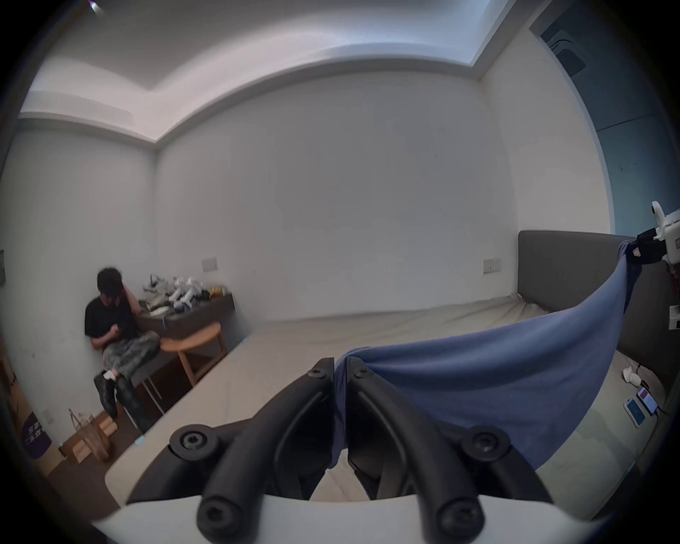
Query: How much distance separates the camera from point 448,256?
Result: 48.7 inches.
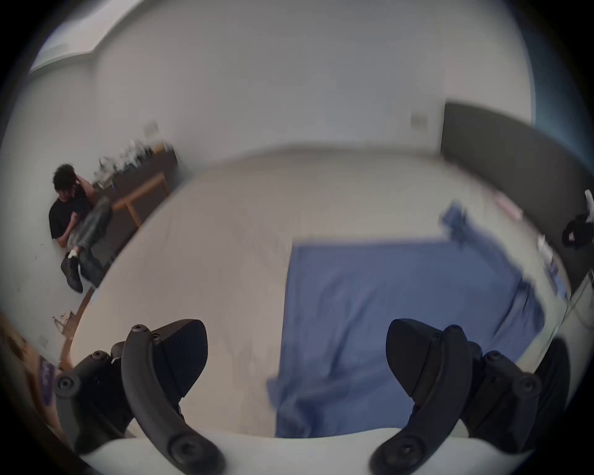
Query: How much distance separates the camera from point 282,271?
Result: 15.8 inches.
